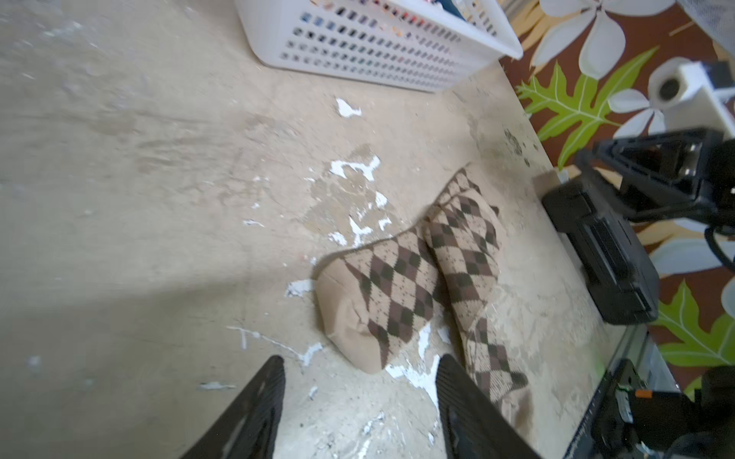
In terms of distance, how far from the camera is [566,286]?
0.400 m

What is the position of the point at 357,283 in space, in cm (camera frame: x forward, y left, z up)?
(18.6, 0.5, -3.9)

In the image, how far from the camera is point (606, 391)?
0.350 m

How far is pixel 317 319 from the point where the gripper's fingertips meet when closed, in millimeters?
86

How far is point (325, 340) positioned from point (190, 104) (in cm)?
17.8

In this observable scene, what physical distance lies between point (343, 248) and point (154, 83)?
0.165m

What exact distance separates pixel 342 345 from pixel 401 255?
0.092m

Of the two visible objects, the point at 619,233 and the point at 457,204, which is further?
the point at 619,233

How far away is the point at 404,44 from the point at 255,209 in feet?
0.643

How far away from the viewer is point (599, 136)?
57.0cm

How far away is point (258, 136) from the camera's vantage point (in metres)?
0.199

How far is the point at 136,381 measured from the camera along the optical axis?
0.119 meters

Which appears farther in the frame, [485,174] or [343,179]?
[485,174]

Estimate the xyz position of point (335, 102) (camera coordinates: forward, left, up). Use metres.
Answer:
(0.260, 0.029, 0.116)

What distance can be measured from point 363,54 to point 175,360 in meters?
0.258

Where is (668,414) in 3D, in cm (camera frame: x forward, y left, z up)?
(30.3, -35.7, -20.8)

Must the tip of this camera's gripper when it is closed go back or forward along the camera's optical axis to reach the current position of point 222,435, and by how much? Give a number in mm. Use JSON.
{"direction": "back", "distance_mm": 35}

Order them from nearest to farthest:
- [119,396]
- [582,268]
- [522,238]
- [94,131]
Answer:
[119,396], [94,131], [522,238], [582,268]

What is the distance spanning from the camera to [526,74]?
67.1 centimetres

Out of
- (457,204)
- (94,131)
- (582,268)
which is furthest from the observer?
(582,268)

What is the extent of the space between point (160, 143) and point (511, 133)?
560 mm

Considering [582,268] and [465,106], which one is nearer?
[465,106]

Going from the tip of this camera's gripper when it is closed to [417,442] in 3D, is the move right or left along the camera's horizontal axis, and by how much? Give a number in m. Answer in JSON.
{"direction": "right", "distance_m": 0.037}

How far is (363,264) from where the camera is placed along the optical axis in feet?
0.657

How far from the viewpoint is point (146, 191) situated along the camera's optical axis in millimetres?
147

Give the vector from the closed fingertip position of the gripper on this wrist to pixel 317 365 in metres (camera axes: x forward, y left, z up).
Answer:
(0.069, 0.030, -0.034)

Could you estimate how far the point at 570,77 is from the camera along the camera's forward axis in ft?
1.964
